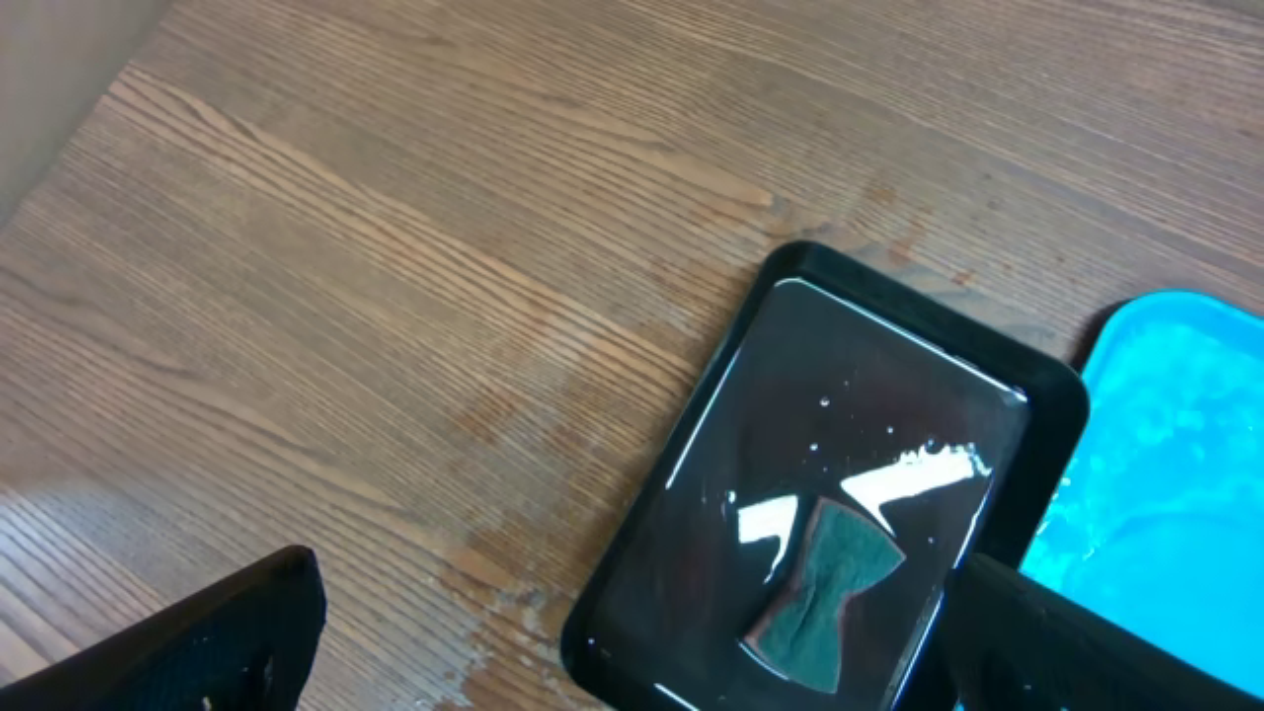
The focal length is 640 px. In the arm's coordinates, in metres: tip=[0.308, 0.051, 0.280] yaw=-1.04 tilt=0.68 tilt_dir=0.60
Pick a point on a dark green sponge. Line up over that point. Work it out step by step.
Dark green sponge: pixel (850, 552)
Where the gripper would land: (657, 521)
Error right in the picture ≈ 0.110 m
Error up in the picture ≈ -0.016 m
Picture right, in the arm's axes = (cos(yaw), sin(yaw)) = (cos(-1.04), sin(-1.04)) = (0.506, -0.862)
Picture up, in the arm's axes = (-sin(yaw), cos(yaw)) = (0.862, 0.506)
Move = error right · picture right + error up · picture up = 0.110 · (0.506, -0.862) + (-0.016) · (0.862, 0.506) = (0.042, -0.103) m
New position = tip + move = (0.308, 0.051) + (0.042, -0.103) = (0.350, -0.052) m
Distance to move = √(0.042² + (-0.103)²) = 0.111 m
Already lined up (within 0.02 m)? 0.111 ≥ 0.02, so no
